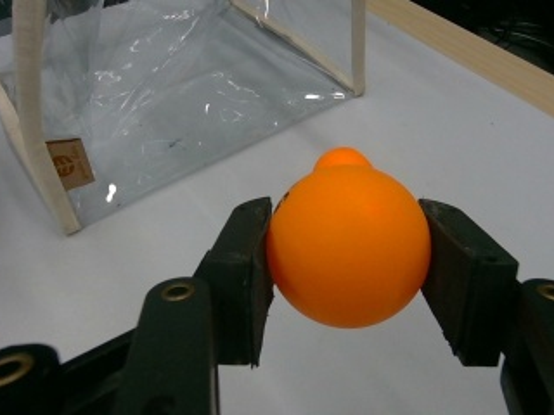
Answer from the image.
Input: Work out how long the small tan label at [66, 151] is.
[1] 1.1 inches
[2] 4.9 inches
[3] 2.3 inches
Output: [1] 1.1 inches
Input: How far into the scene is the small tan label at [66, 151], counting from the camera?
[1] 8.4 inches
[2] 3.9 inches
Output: [1] 8.4 inches
